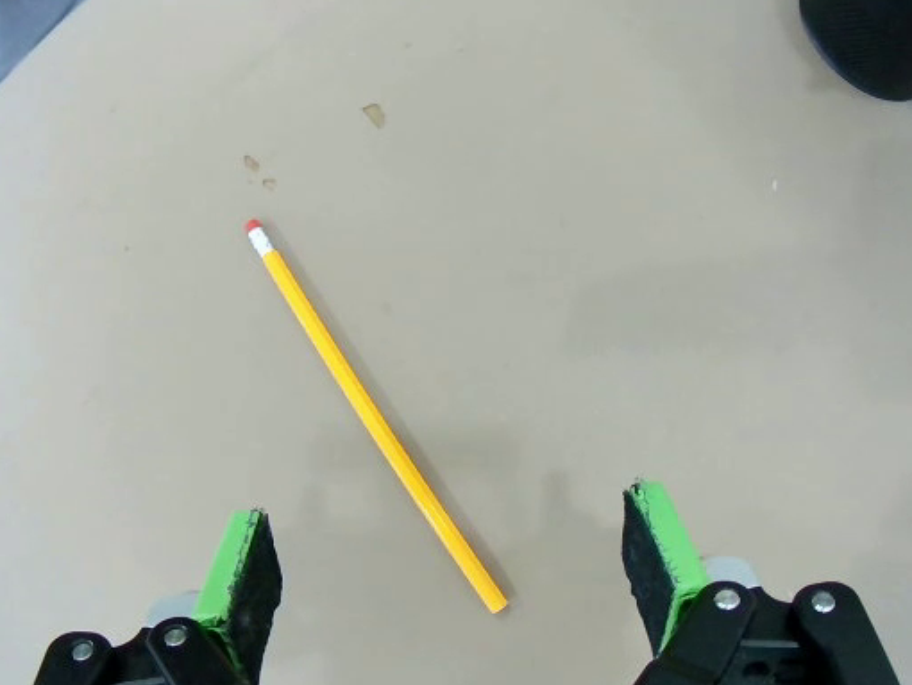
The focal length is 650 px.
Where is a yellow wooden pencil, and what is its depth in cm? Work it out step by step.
Pixel: (376, 417)
Endpoints: (247, 225), (500, 611)
Size in the image = √((500 − 247)² + (611 − 225)²) = 462 px
True size ≈ 18.5 cm
Depth = focal length × true size / size in the image = 650 × 18.5 / 462 = 26.0 cm
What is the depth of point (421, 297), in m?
0.253
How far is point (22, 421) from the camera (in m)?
0.279
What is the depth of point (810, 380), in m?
0.224
